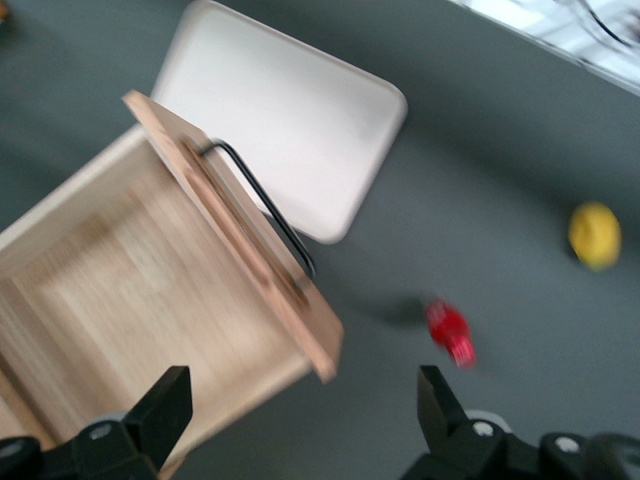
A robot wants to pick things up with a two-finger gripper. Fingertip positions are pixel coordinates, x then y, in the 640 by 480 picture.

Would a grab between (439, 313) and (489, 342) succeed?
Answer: No

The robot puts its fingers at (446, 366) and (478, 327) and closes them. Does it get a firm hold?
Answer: Yes

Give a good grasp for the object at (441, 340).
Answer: [[428, 356], [484, 332]]

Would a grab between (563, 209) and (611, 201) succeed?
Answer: No

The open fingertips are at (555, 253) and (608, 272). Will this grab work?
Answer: No

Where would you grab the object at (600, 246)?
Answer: [[566, 233], [618, 236]]

